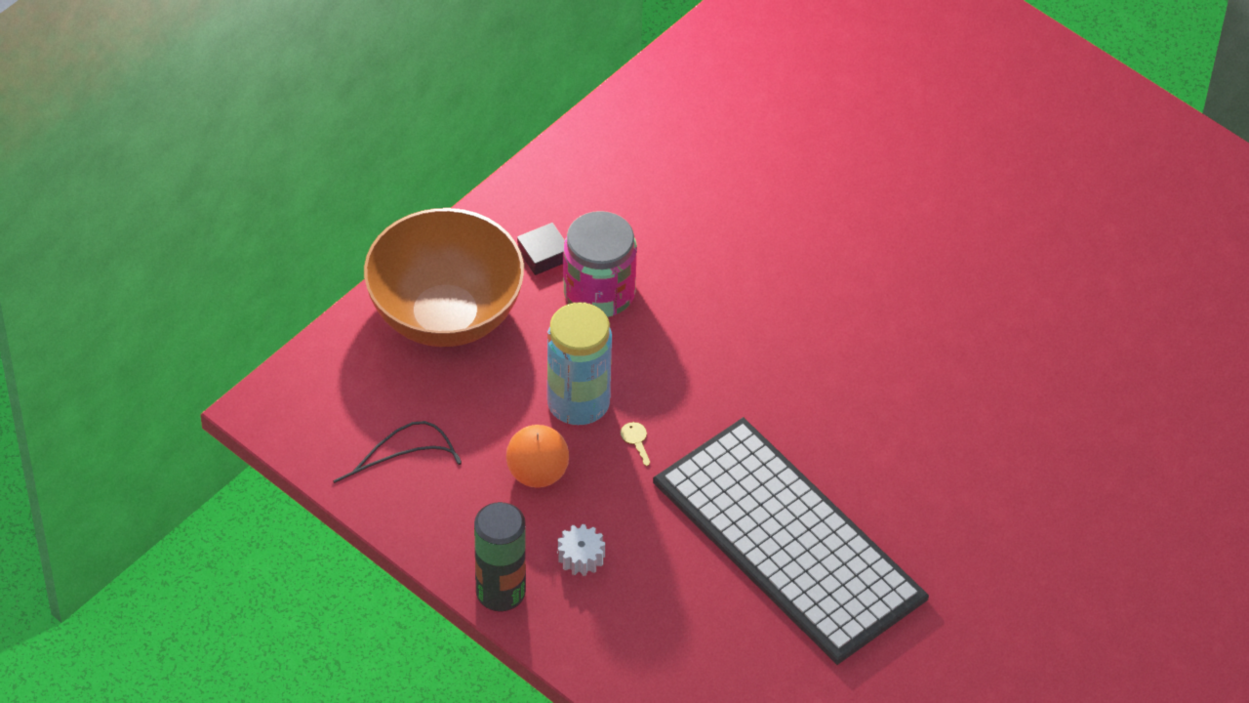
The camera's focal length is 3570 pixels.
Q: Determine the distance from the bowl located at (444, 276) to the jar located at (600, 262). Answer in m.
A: 0.20
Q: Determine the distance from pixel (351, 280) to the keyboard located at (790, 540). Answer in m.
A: 1.10
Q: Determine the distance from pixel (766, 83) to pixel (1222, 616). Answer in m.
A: 0.88
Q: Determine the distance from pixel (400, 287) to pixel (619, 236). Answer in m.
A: 0.26
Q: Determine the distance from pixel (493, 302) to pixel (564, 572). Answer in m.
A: 0.37
